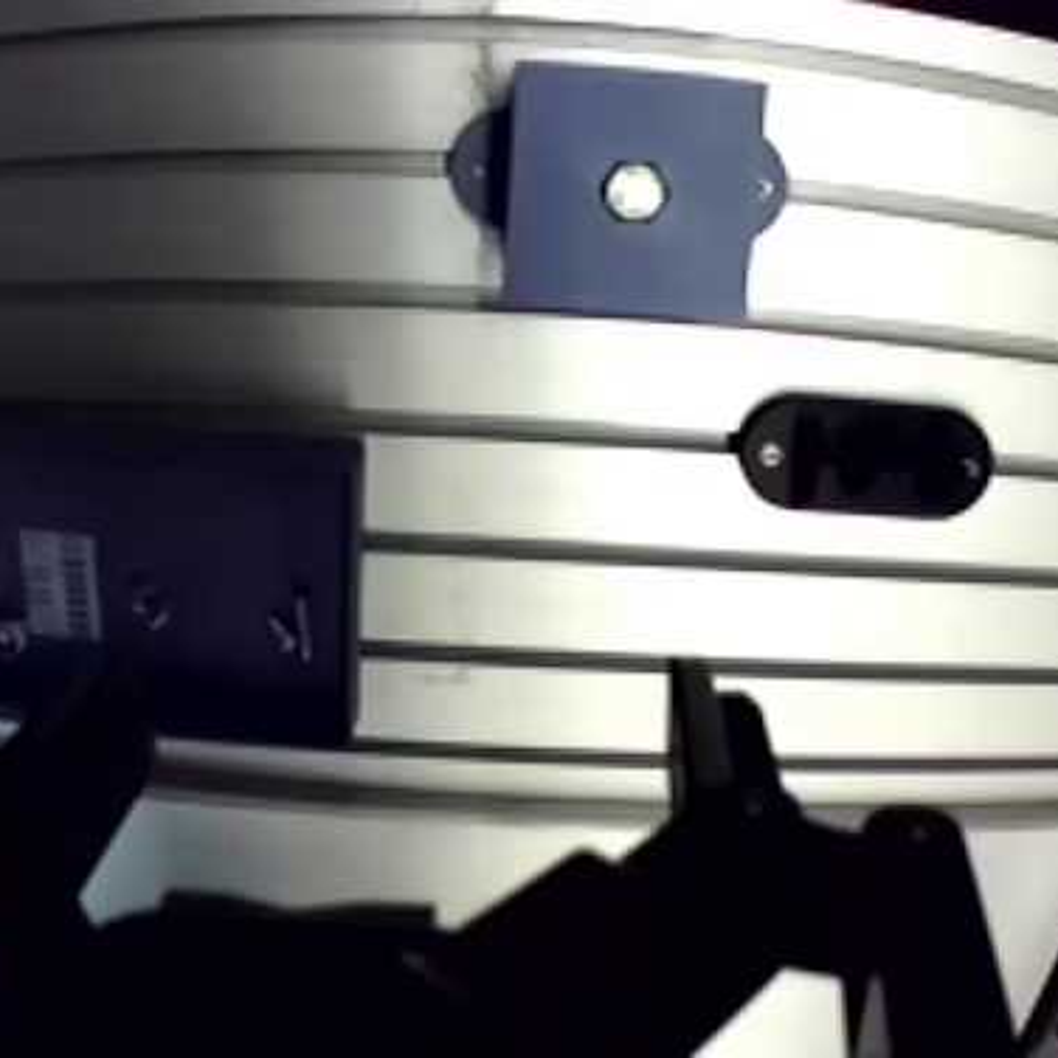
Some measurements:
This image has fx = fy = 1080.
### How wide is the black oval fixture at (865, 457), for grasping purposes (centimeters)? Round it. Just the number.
4

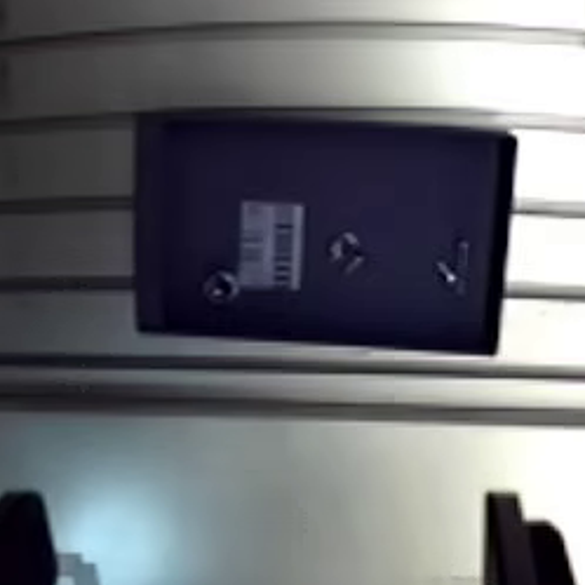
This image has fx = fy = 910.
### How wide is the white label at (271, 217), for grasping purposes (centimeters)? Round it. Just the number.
4

